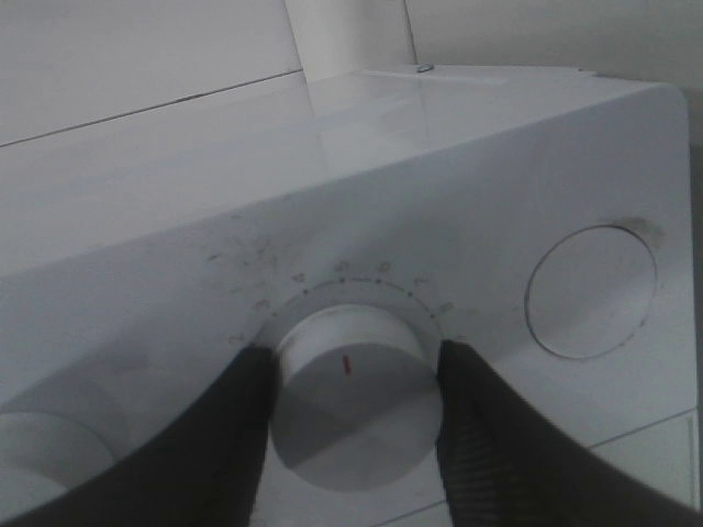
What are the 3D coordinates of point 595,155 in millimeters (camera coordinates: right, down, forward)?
(56, -20, 126)

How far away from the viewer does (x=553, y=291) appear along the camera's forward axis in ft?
0.435

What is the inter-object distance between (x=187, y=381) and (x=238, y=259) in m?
0.030

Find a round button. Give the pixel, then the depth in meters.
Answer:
(591, 291), 0.135 meters

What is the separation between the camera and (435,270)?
0.412ft

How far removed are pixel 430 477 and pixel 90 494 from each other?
98 mm

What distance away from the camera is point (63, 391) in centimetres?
11.8

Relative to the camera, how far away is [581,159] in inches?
4.94

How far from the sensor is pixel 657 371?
147mm

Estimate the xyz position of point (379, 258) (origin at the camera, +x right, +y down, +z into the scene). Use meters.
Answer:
(0.006, 0.004, 0.122)

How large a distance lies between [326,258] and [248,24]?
0.787 meters

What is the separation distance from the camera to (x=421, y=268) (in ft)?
0.409

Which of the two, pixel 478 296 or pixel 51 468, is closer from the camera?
pixel 51 468

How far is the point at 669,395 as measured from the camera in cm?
15.0

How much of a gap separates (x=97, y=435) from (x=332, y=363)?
5.6 cm

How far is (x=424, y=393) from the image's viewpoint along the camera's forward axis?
11.2 centimetres

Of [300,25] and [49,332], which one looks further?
[300,25]

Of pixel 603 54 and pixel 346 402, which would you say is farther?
pixel 603 54
